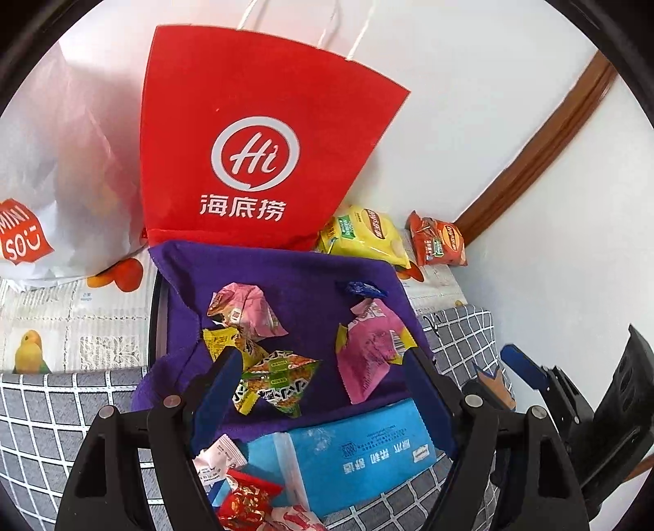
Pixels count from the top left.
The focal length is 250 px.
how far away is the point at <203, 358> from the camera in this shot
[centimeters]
23.0 cm
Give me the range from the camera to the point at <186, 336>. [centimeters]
23.2 cm
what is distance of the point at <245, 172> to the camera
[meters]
0.222 m
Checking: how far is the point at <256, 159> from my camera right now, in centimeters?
21.4 cm
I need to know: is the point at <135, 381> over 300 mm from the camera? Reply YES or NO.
NO
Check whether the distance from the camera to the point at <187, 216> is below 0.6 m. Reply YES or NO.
YES
